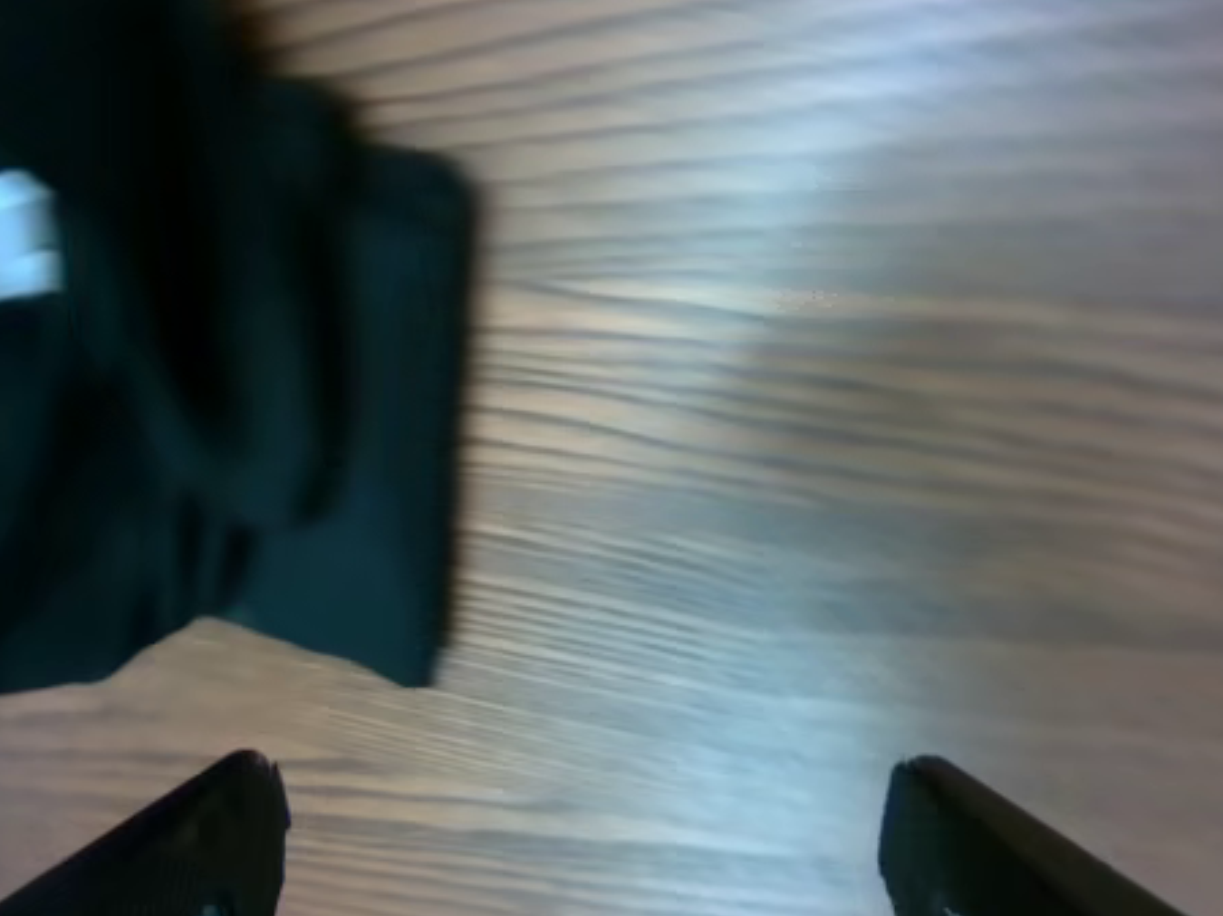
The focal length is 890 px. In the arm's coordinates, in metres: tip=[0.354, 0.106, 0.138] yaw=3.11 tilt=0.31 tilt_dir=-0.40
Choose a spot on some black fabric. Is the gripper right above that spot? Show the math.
Black fabric: at (96, 463)
Spot straight below the gripper: (750, 443)
Gap right in the image ≈ -0.198 m
Gap up in the image ≈ -0.018 m
Image right, in the arm's axes = (cos(yaw), sin(yaw)) = (cos(3.11), sin(3.11)) = (-1.000, 0.032)
Image up, in the arm's axes = (-sin(yaw), cos(yaw)) = (-0.032, -1.000)
Move = gap right × image right + gap up × image up = -0.198 × (-1.000, 0.032) + (-0.018) × (-0.032, -1.000) = (0.199, 0.012) m
Goal = tip + move = (0.354, 0.106) + (0.199, 0.012) = (0.553, 0.118) m
Distance to move = √(0.199² + 0.012²) = 0.199 m
Lined up (within 0.02 m)? 0.199 ≥ 0.02, so no
